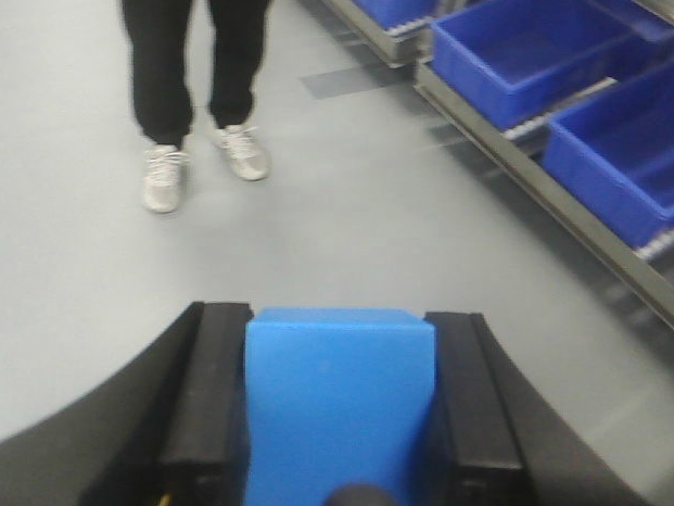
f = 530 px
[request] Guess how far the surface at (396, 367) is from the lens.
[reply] 0.10 metres
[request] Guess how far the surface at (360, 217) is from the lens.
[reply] 1.50 metres
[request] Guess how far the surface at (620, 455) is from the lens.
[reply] 1.24 metres
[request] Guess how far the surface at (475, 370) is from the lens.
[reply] 0.10 metres
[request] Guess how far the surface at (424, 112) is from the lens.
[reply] 1.77 metres
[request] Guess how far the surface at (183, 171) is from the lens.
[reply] 1.69 metres
